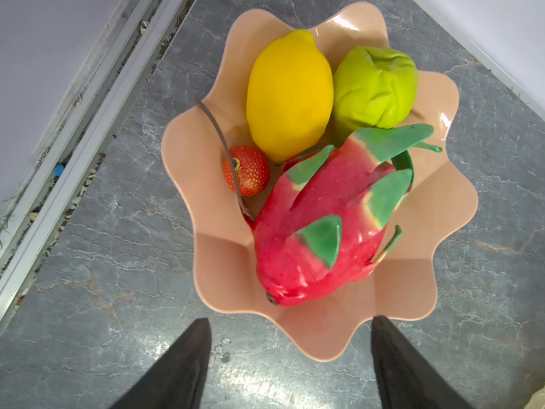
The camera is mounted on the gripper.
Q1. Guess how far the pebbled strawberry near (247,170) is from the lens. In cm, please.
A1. 16.7 centimetres

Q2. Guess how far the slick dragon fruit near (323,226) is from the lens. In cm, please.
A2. 12.5 centimetres

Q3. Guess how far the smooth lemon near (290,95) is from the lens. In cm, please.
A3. 14.8 centimetres

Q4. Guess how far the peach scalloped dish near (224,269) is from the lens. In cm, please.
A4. 17.0 centimetres

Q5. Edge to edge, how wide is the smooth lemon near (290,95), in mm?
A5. 66 millimetres

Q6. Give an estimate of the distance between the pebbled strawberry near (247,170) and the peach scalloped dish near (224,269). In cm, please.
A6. 7.0 centimetres

